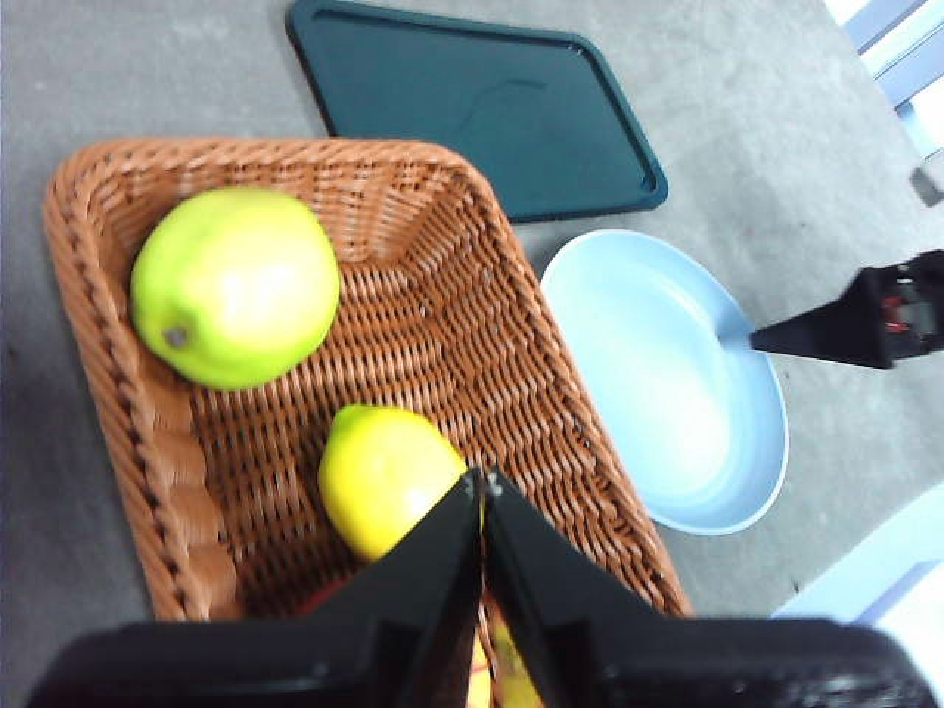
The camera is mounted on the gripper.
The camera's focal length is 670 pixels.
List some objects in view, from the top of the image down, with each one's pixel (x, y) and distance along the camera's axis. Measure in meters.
dark green tray: [543, 115]; 0.494 m
yellow lemon: [233, 288]; 0.231 m
brown wicker basket: [444, 317]; 0.354 m
light blue plate: [695, 415]; 0.446 m
yellow lemon: [382, 469]; 0.251 m

